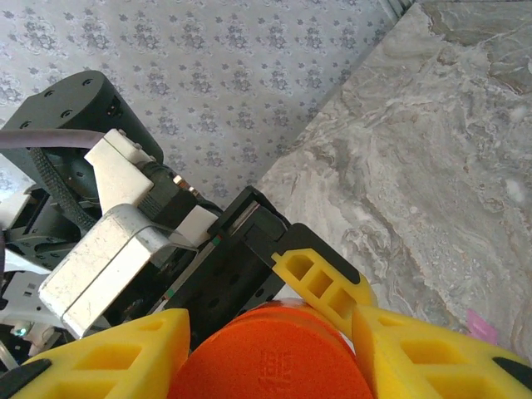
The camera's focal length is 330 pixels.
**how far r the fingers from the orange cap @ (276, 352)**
0.7 inches

